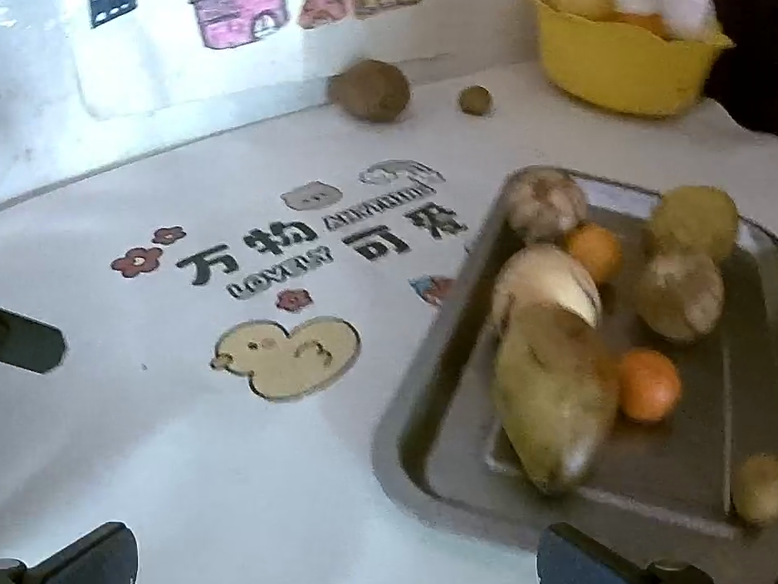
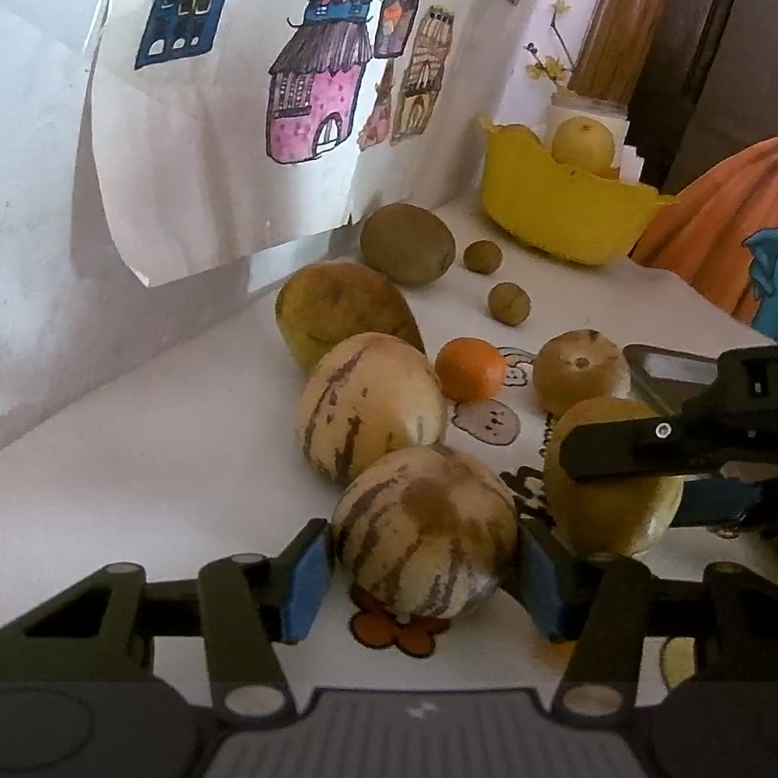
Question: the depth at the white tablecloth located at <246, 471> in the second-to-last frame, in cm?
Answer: Estimated at 25.5 cm.

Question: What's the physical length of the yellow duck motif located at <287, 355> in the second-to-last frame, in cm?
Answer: Looks like 7.1 cm.

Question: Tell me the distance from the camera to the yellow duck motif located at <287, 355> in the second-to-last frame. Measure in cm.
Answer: 30.1 cm from the camera.

